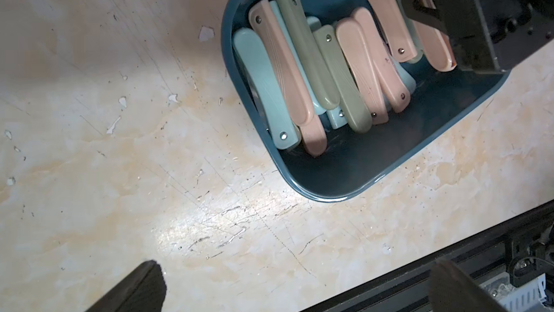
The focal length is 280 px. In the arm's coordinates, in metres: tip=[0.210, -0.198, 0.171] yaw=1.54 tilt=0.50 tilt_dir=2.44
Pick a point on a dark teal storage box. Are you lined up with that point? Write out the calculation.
Dark teal storage box: pixel (378, 153)
Where the gripper would land: (232, 168)
Offset right in the picture ≈ 0.113 m
Offset up in the picture ≈ 0.013 m
Picture right, in the arm's axes = (cos(yaw), sin(yaw)) = (cos(1.54), sin(1.54)) = (0.031, 1.000)
Picture up, in the arm's axes = (-sin(yaw), cos(yaw)) = (-1.000, 0.031)
Move = offset right × picture right + offset up × picture up = 0.113 × (0.031, 1.000) + 0.013 × (-1.000, 0.031) = (-0.009, 0.113) m
New position = tip + move = (0.210, -0.198) + (-0.009, 0.113) = (0.201, -0.085) m
Length of the move = √((-0.009)² + 0.113²) = 0.113 m
Lined up (within 0.02 m)? 0.113 ≥ 0.02, so no
